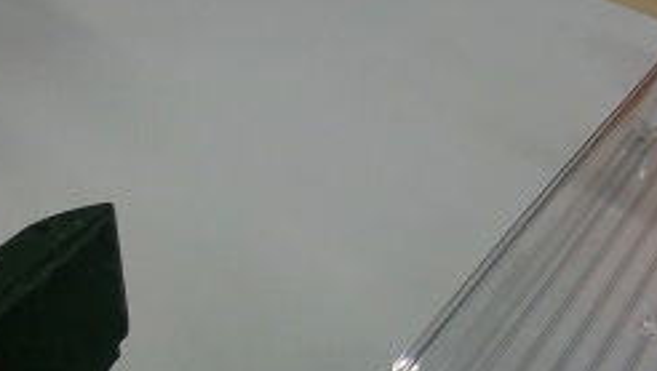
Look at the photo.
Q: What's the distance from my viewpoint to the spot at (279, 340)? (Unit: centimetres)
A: approx. 21.3 cm
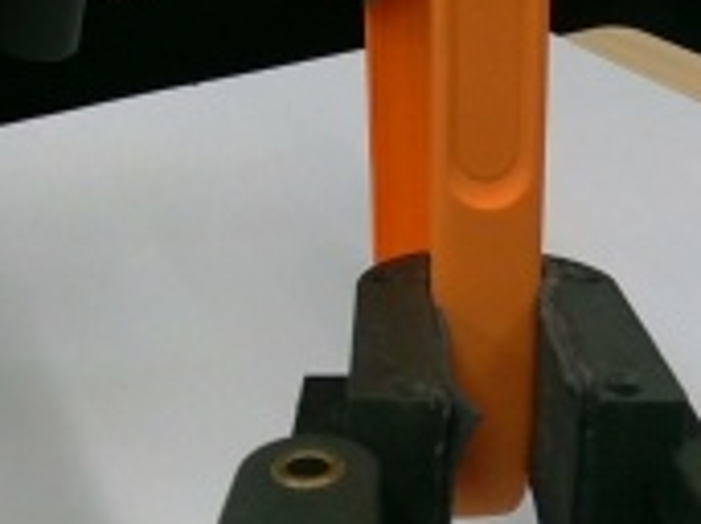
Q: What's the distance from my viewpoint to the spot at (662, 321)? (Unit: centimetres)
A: approx. 33.4 cm
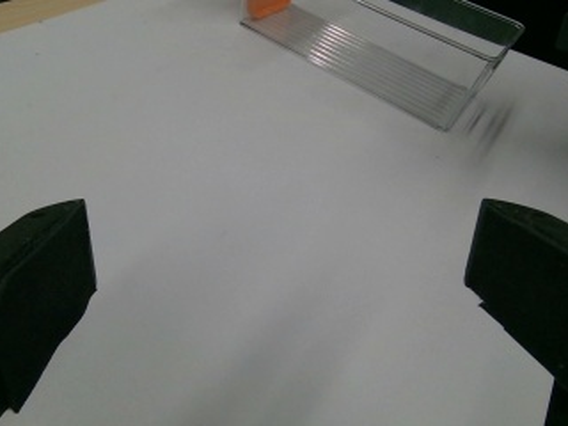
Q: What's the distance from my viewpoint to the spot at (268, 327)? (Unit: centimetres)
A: approx. 20.9 cm
